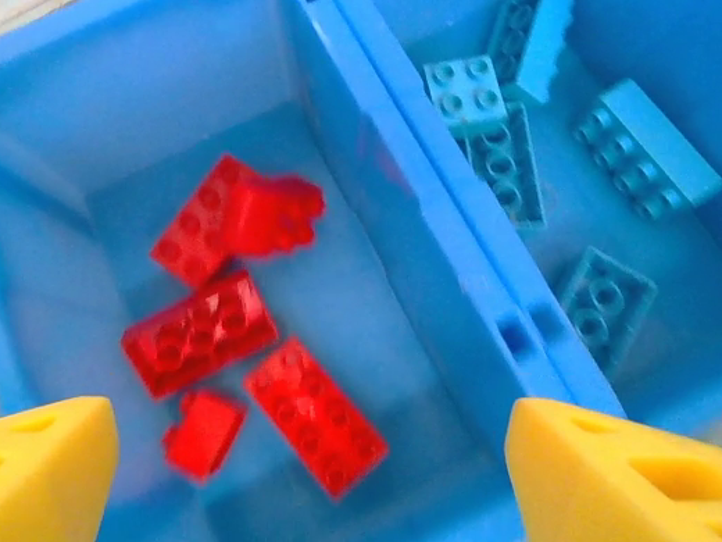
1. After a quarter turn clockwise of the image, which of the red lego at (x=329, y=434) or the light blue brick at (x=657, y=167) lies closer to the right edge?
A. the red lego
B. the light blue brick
B
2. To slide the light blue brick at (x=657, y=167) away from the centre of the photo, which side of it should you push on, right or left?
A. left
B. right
A
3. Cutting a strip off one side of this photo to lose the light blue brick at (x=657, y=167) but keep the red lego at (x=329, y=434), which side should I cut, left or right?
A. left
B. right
B
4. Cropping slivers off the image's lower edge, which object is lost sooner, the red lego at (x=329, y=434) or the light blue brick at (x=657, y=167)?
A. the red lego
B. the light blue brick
A
